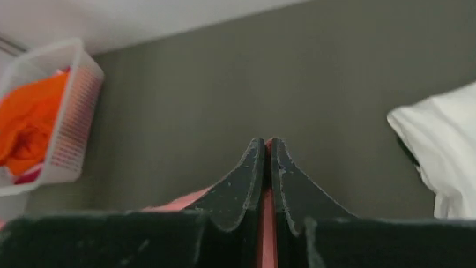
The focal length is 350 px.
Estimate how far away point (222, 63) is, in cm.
73.4
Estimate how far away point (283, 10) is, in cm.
73.2
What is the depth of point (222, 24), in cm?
78.3
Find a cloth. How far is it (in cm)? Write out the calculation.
Position in the image: (26, 115)
Edges: (10, 171), (35, 82)
Size in the image = √((35 - 10)² + (171 - 82)²) = 92 px
Real size ≈ 20.6 cm
Distance = focal length · real size / size in the image = 350 · 20.6 / 92 = 78.4 cm
